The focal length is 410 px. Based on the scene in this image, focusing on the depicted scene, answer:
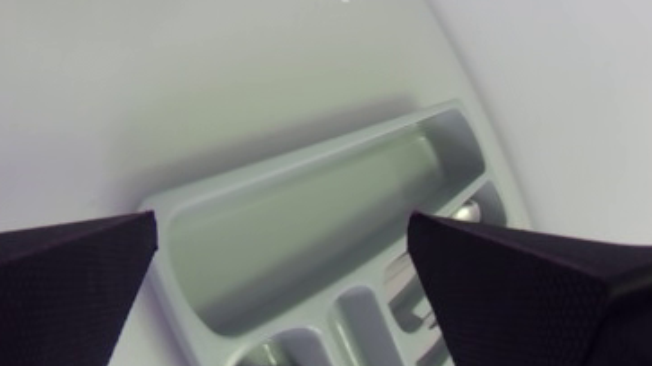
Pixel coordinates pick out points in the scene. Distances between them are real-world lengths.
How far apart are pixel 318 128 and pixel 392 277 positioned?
5.52 inches

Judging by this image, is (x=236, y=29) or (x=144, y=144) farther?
(x=236, y=29)

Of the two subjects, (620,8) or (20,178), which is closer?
(20,178)

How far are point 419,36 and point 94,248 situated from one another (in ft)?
1.848

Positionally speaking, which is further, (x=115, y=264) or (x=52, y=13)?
(x=52, y=13)

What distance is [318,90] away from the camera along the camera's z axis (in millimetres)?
355

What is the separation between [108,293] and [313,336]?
16.3 centimetres

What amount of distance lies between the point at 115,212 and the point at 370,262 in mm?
156

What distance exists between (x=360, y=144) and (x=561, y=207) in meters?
0.506

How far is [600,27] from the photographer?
0.493 meters

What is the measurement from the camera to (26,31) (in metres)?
0.184

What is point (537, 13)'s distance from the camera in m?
0.548

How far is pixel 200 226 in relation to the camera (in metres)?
0.234

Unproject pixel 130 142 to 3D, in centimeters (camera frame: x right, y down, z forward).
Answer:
(-11.4, -2.1, 21.9)

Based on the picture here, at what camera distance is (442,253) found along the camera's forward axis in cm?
8.9

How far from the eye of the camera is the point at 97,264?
0.069m

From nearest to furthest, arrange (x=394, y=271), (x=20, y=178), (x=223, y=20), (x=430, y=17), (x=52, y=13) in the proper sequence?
(x=20, y=178), (x=52, y=13), (x=223, y=20), (x=394, y=271), (x=430, y=17)

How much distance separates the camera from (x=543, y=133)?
606 millimetres

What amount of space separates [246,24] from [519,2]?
1.568 ft

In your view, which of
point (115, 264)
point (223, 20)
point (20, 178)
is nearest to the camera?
point (115, 264)

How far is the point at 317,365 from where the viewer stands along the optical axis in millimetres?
224

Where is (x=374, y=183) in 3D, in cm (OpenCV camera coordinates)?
(4.3, 0.1, 36.3)

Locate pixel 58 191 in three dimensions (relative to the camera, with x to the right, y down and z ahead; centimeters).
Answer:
(-13.8, 0.9, 18.1)
